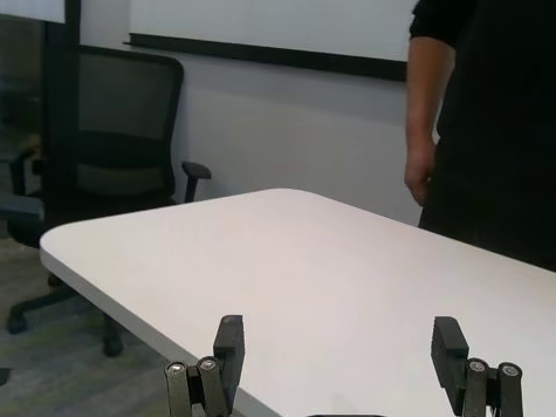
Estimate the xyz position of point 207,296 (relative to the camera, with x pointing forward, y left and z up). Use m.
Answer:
(0.379, 0.056, -0.072)

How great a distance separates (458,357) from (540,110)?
498 millimetres

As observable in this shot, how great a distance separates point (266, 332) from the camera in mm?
339

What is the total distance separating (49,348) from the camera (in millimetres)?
1354

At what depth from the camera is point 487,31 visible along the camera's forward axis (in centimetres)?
57.4

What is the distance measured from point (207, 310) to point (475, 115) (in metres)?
0.460

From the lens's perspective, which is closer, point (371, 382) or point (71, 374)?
point (371, 382)

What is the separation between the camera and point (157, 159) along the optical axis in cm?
169.7

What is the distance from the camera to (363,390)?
0.942 ft

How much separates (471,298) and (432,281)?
42mm

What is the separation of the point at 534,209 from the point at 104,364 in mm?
1194

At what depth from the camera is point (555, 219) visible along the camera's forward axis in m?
0.571

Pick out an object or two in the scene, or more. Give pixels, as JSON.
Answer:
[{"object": "black office chair", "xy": [108, 210]}]

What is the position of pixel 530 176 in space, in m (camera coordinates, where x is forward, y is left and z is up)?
(0.573, -0.327, 0.042)

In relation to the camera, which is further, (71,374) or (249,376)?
(71,374)

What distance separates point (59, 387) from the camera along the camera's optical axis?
123.4 cm

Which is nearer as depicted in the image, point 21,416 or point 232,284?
point 232,284

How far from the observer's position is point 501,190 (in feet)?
1.987
